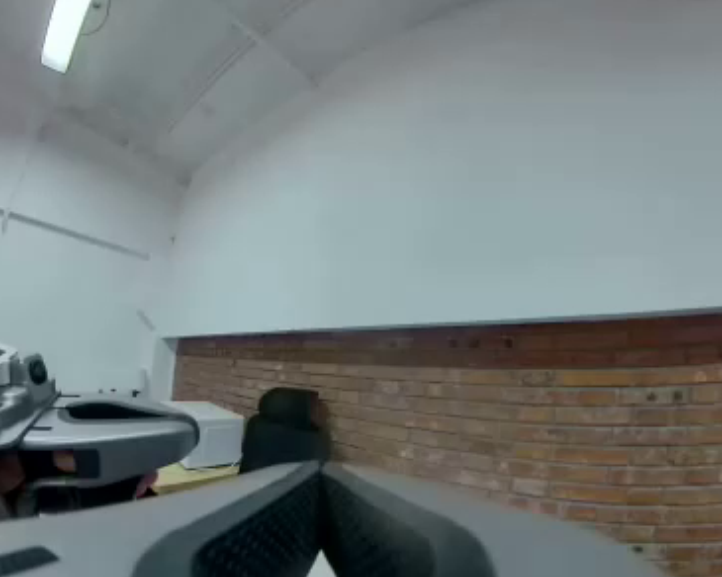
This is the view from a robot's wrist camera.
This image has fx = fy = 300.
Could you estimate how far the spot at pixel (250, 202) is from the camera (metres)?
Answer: About 1.75 meters.
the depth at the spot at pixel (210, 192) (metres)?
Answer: About 2.15 meters.
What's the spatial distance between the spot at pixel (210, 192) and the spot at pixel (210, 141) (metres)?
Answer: About 0.49 meters.
